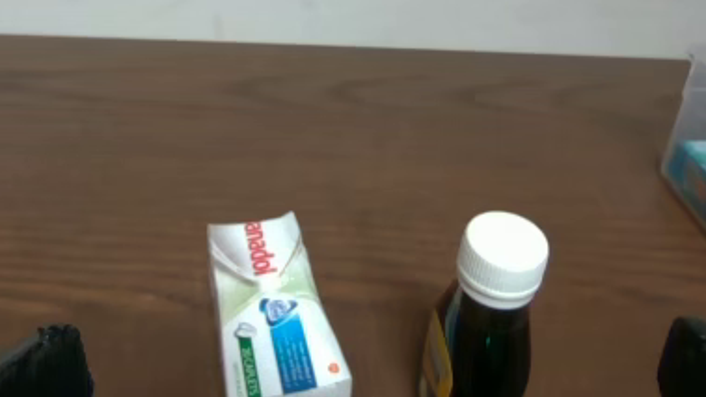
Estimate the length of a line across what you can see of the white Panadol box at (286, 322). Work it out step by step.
Actual span ≈ 4.7 cm
Edges: (219, 333), (324, 316)
Span in the image = √((324 - 219)² + (333 - 316)²) = 106 px
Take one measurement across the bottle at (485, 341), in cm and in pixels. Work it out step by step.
Actual span ≈ 4.2 cm
Edges: (426, 332), (529, 349)
Span in the image = √((529 - 426)² + (349 - 332)²) = 104 px
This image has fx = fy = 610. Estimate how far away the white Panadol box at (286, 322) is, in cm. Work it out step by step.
Distance from the camera = focal length · actual span / span in the image = 610 · 4.7 / 106 = 27.0 cm
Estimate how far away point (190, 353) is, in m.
0.292
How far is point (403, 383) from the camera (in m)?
0.287
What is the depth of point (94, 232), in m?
0.361
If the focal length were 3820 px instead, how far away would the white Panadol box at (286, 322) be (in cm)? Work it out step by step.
Distance from the camera = focal length · actual span / span in the image = 3820 · 4.7 / 106 = 169.4 cm
